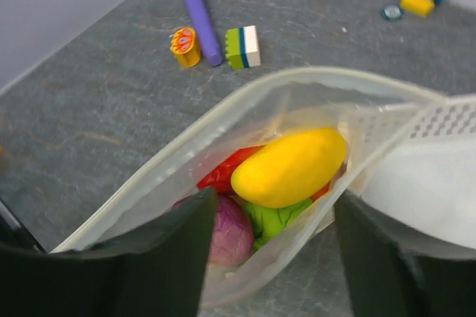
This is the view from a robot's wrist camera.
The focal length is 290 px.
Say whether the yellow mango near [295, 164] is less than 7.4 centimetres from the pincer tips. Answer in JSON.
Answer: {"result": false}
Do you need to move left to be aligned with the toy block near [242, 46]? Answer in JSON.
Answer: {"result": true}
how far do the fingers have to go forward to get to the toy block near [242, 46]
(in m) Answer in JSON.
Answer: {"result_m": 0.352}
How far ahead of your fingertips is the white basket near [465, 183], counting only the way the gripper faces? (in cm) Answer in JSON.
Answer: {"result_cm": 11.7}
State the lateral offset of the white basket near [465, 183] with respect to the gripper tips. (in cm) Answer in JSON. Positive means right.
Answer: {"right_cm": 23.3}
